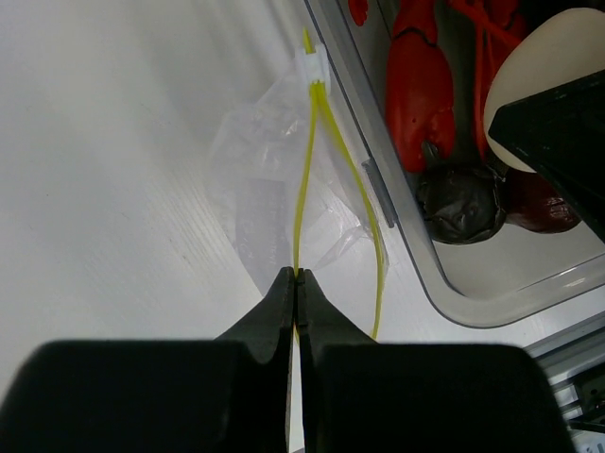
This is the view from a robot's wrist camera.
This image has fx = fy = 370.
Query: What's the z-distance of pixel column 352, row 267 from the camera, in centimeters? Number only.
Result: 28.2
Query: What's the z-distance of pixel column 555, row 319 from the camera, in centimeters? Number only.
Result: 31.5
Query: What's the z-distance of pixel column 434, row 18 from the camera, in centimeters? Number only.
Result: 21.5
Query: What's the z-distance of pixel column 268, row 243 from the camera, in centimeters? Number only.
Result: 26.3
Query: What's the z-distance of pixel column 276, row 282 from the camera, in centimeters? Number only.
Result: 12.4
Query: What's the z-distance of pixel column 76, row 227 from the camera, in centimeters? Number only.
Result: 26.1
